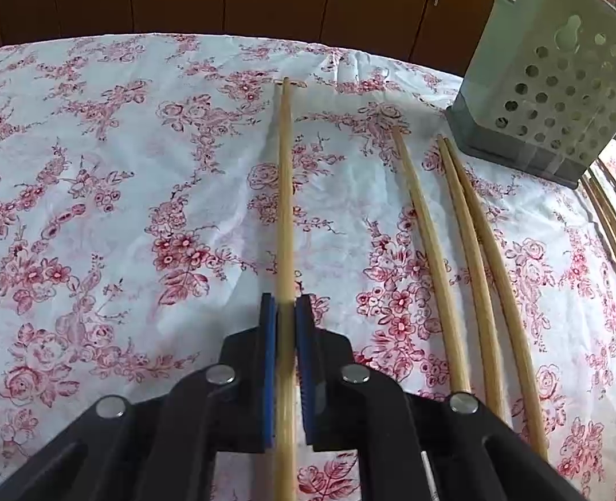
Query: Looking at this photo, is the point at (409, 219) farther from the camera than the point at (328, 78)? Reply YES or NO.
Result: NO
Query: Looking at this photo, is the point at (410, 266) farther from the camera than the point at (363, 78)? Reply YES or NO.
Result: NO
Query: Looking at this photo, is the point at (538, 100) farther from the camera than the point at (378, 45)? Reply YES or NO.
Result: NO
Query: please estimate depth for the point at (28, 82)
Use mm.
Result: 193
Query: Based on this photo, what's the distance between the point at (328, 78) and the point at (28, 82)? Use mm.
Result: 248
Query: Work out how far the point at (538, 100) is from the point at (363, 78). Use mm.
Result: 137
